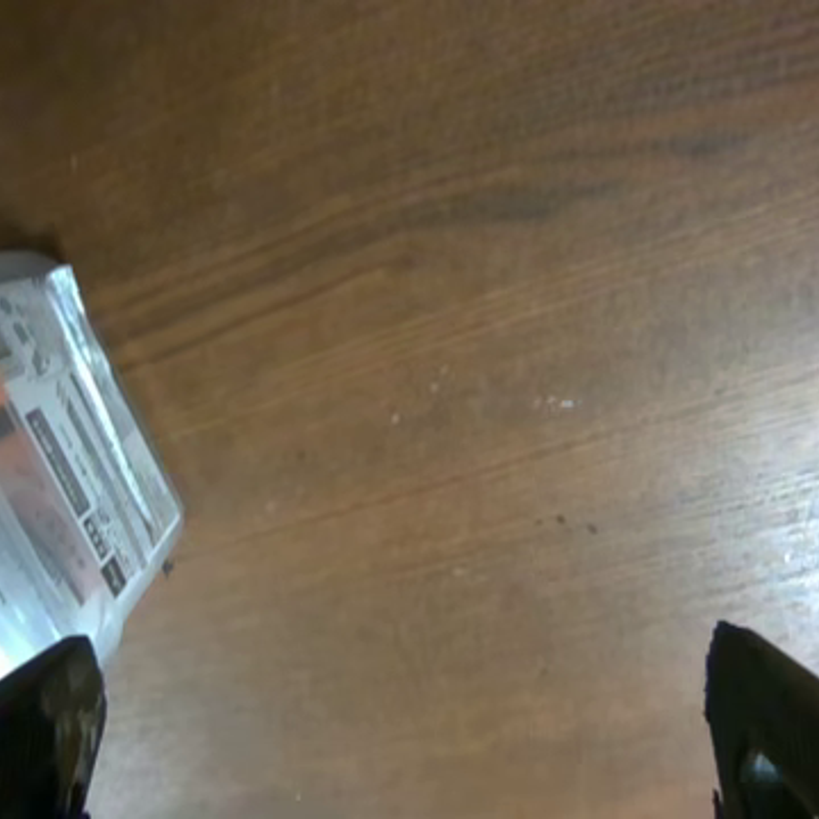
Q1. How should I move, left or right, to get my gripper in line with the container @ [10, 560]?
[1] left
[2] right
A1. [1]

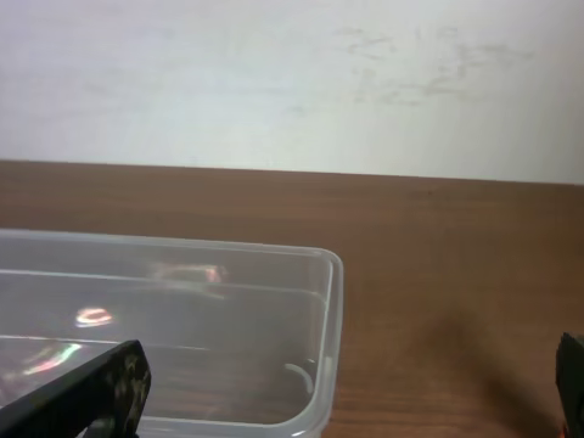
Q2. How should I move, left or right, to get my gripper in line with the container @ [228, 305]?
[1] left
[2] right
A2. [1]

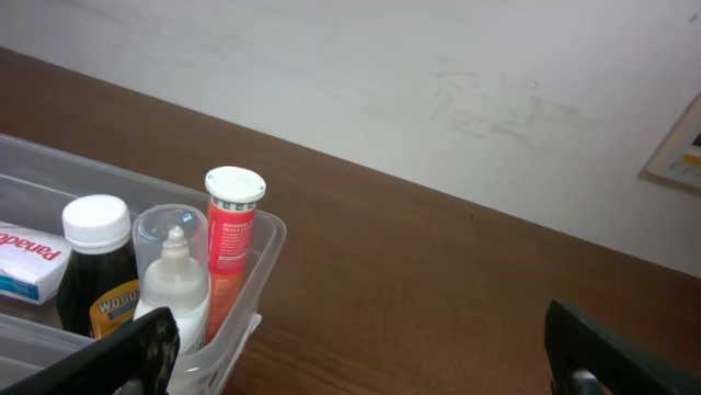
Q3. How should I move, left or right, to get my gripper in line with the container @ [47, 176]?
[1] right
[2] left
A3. [2]

